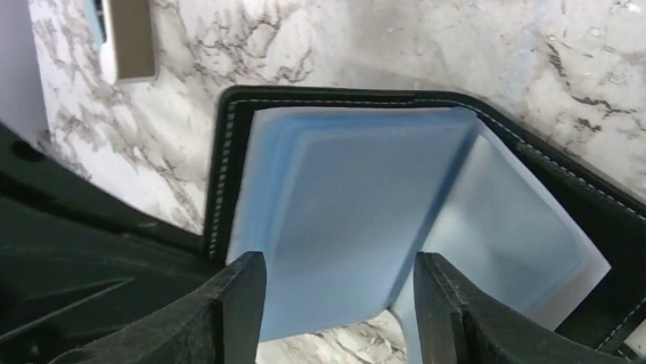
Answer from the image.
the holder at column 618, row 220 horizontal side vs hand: Right
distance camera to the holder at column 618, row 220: 13.9 cm
